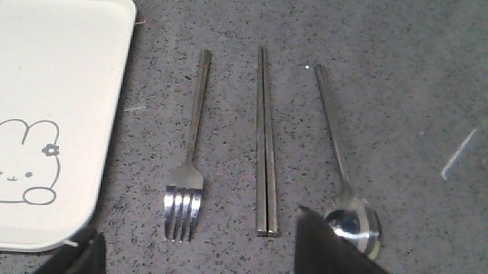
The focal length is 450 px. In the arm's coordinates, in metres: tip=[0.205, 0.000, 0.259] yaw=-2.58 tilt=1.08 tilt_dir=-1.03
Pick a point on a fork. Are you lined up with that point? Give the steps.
Fork: at (184, 186)
Where the gripper would land if lowered straight down: below the image
Offset right in the image ≈ -0.008 m
Offset up in the image ≈ 0.122 m
Image right, in the arm's axes = (cos(yaw), sin(yaw)) = (cos(-2.58), sin(-2.58)) = (-0.846, -0.533)
Image up, in the arm's axes = (-sin(yaw), cos(yaw)) = (0.533, -0.846)
Move = offset right × image right + offset up × image up = -0.008 × (-0.846, -0.533) + 0.122 × (0.533, -0.846) = (0.072, -0.099) m
Goal = tip + move = (0.205, 0.000) + (0.072, -0.099) = (0.277, -0.099) m
Length of the move = √(0.072² + (-0.099)²) = 0.122 m
Lined up (within 0.02 m)? 0.122 ≥ 0.02, so no
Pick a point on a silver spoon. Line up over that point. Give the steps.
Silver spoon: at (353, 220)
Where the gripper would land if lowered straight down: below the image
Offset right in the image ≈ 0.104 m
Offset up in the image ≈ 0.100 m
Image right, in the arm's axes = (cos(yaw), sin(yaw)) = (cos(-2.58), sin(-2.58)) = (-0.846, -0.533)
Image up, in the arm's axes = (-sin(yaw), cos(yaw)) = (0.533, -0.846)
Move = offset right × image right + offset up × image up = 0.104 × (-0.846, -0.533) + 0.100 × (0.533, -0.846) = (-0.035, -0.140) m
Goal = tip + move = (0.205, 0.000) + (-0.035, -0.140) = (0.170, -0.140) m
Length of the move = √((-0.035)² + (-0.140)²) = 0.144 m
Lined up to begin with (within 0.02 m)? 0.144 ≥ 0.02, so no
